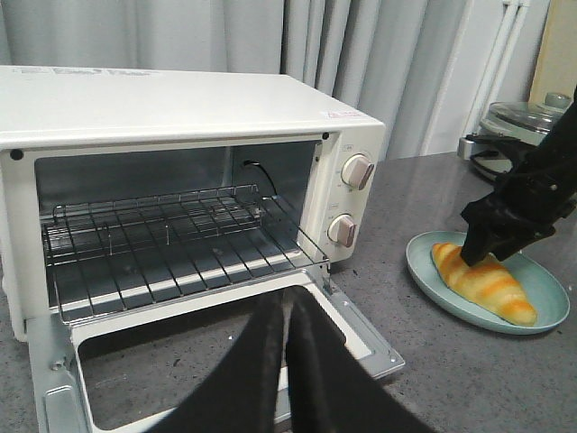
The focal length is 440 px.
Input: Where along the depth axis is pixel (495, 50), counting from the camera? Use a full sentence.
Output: The range from the camera to pixel (495, 50) is 38.8 in.
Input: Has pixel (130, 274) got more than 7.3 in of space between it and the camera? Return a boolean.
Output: true
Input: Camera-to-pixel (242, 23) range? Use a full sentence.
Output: The camera's distance to pixel (242, 23) comes out to 26.3 in.
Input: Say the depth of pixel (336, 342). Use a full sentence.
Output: Seen from the camera, pixel (336, 342) lies at a depth of 3.3 in.
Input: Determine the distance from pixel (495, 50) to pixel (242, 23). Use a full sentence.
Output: Between pixel (495, 50) and pixel (242, 23), the distance is 24.2 in.
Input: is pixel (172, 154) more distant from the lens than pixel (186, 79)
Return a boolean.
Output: true
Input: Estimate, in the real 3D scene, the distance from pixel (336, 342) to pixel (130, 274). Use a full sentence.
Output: A string stretched from pixel (336, 342) to pixel (130, 274) would measure 16.0 in.
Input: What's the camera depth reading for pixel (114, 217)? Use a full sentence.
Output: Measured from the camera, pixel (114, 217) is 21.7 in away.
